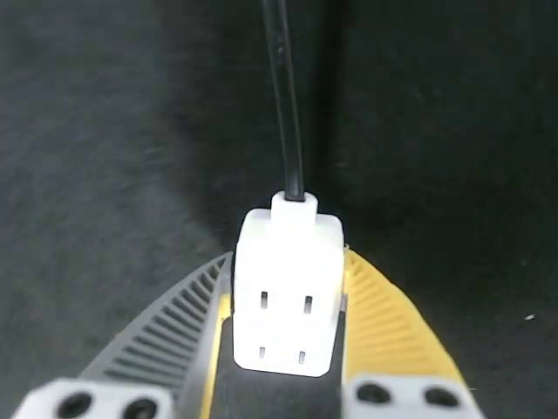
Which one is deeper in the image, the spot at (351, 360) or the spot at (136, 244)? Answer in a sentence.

When the spot at (136, 244) and the spot at (351, 360) are compared by camera distance, the farther is the spot at (136, 244).

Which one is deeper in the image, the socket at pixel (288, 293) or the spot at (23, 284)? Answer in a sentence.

When the spot at (23, 284) and the socket at pixel (288, 293) are compared by camera distance, the farther is the spot at (23, 284).

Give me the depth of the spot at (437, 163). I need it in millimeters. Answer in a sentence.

The camera sees the spot at (437, 163) at a depth of 113 mm.

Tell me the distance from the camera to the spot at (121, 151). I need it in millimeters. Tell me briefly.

The depth of the spot at (121, 151) is 111 mm.

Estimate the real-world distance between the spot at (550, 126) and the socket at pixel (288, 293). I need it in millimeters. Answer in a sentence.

In the real scene, the spot at (550, 126) and the socket at pixel (288, 293) are separated by 85 mm, point to point.

